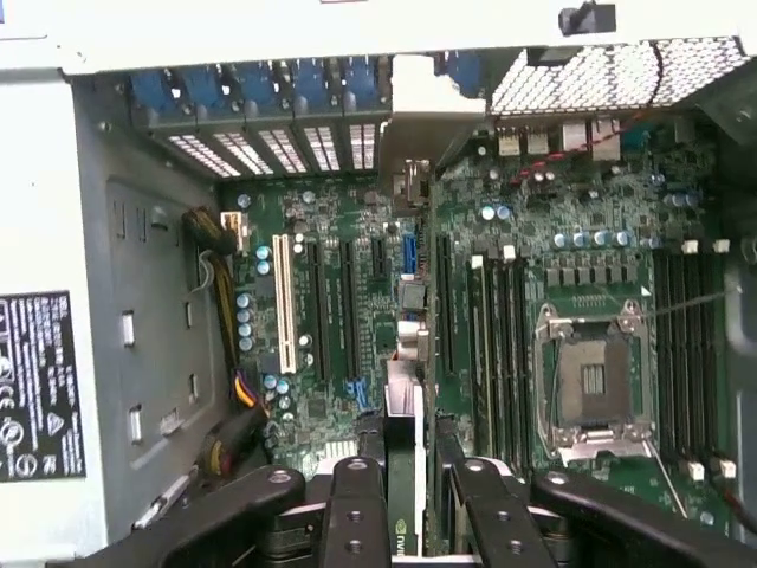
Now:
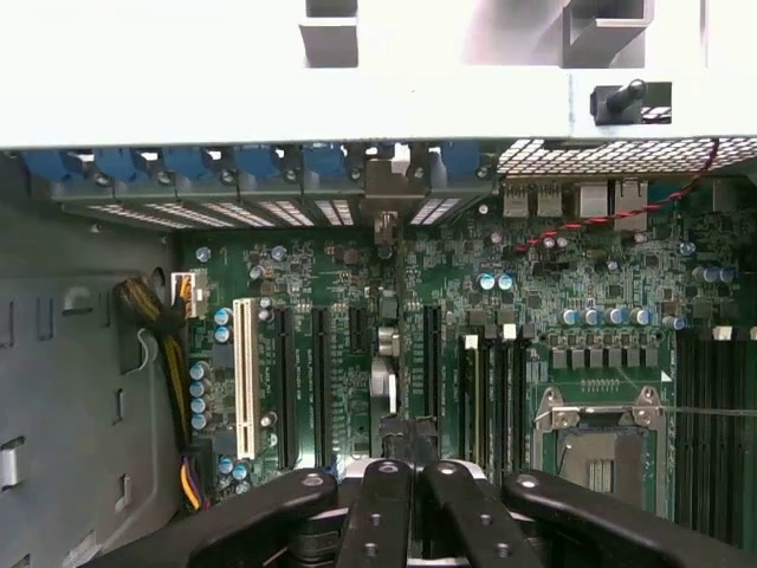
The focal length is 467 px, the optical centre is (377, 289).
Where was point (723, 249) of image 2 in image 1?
[688, 179]
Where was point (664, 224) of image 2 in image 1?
[637, 159]
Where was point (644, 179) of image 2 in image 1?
[615, 116]
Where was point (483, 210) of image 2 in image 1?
[482, 151]
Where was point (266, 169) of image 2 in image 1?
[316, 93]
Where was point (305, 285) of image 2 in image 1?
[332, 224]
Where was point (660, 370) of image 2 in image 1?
[640, 286]
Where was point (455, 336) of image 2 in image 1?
[463, 262]
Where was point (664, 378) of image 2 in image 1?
[644, 292]
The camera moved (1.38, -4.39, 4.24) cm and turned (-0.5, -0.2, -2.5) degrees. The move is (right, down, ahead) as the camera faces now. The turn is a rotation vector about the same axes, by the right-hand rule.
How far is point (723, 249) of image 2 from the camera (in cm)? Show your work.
Match in image 1: (688, 179)
Lens distortion: small
Corrected for the turn = (688, 179) rotated by (0.5, 0.2, 2.5) degrees = (696, 188)
Disparity in y = 188 − 249 = -61 px
Pixels from centre = 188 − 289 = -101 px
Depth = (focal length × move down − pixels from centre × move ahead) / disparity = (467 × (-4.39) − (-101) × 4.24) / (-61) = (-2050.13 − (-428.24)) / (-61) = -1621.89 / (-61) = 26.6 cm
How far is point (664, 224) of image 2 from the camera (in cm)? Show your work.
Match in image 1: (637, 159)
Lens distortion: small
Corrected for the turn = (637, 159) rotated by (0.5, 0.2, 2.5) degrees = (645, 166)
Disparity in y = 166 − 224 = -58 px
Pixels from centre = 166 − 289 = -123 px
Depth = (focal length × move down − pixels from centre × move ahead) / disparity = (467 × (-4.39) − (-123) × 4.24) / (-58) = (-2050.13 − (-521.52)) / (-58) = -1528.61 / (-58) = 26.4 cm
